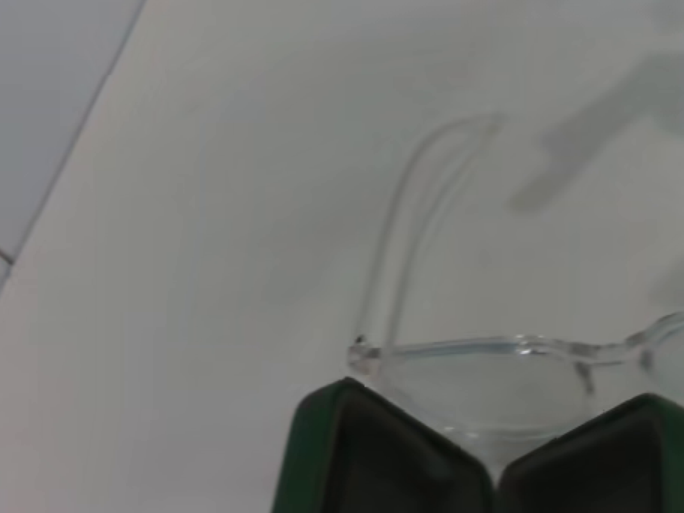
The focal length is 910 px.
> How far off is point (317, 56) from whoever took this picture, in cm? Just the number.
45.1
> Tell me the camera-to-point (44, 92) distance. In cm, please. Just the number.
49.6
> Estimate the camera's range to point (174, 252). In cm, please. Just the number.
40.7
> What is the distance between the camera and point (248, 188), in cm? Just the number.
41.1
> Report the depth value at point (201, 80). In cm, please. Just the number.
49.0
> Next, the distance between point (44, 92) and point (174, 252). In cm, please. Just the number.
14.9
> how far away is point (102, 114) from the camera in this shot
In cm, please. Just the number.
51.4
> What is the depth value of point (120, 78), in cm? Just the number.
53.2
